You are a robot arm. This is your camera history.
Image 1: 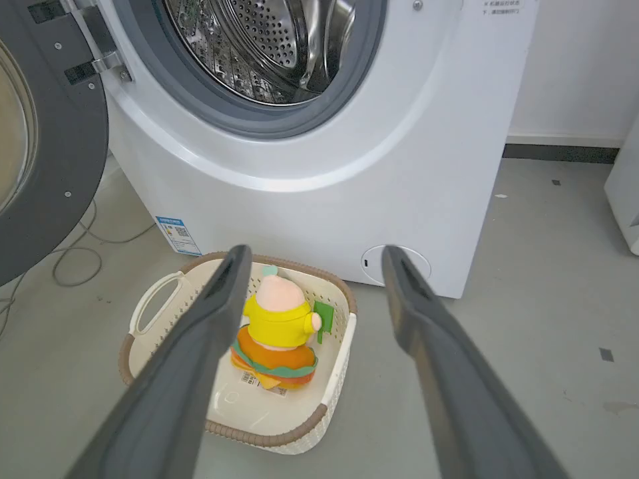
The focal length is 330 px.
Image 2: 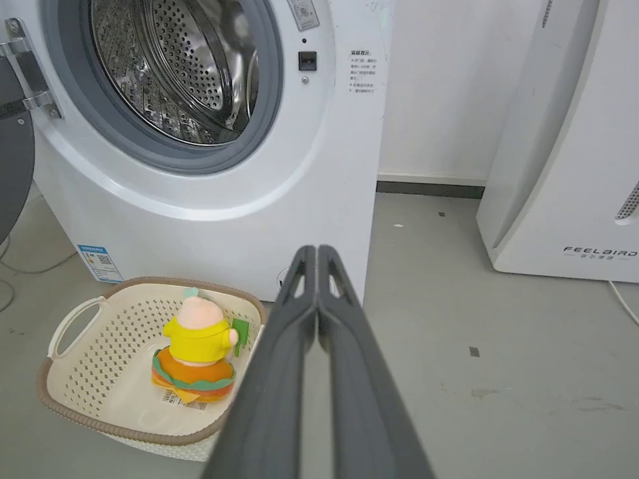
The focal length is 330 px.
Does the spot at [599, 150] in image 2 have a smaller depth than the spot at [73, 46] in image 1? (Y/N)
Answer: N
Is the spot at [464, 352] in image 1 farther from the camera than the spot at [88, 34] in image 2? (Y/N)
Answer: N
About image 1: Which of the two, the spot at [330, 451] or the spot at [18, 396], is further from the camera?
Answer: The spot at [18, 396]
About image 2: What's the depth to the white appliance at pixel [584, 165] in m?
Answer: 0.560 m
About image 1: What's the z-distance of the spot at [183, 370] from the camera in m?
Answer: 0.068 m
